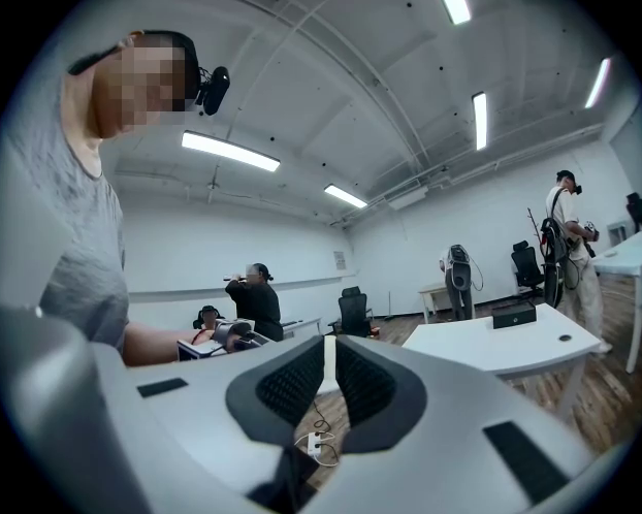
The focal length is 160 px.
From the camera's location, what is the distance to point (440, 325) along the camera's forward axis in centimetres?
86.6

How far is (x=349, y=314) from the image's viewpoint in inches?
99.36

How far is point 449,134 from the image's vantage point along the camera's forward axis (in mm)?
2118

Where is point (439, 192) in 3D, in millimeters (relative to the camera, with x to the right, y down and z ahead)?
(2965, -1641, 3175)

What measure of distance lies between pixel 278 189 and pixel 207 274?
2093 millimetres

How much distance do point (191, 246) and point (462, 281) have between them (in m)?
4.312

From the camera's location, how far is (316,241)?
13.630 ft

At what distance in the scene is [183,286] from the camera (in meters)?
1.944

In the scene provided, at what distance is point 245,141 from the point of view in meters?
1.892

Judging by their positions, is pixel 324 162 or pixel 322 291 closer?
pixel 324 162

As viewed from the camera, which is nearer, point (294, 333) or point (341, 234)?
point (294, 333)

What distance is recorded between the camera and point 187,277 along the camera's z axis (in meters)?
2.021

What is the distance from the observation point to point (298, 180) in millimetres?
2921

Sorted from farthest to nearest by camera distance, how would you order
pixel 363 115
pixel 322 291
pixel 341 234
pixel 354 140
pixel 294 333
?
pixel 341 234 → pixel 322 291 → pixel 294 333 → pixel 354 140 → pixel 363 115

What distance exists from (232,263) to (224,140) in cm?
195.3

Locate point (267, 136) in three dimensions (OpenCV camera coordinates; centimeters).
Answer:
(-80.5, -179.9, 193.4)

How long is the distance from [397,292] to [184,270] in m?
4.722

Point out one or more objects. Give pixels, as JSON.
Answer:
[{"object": "table", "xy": [496, 342]}]
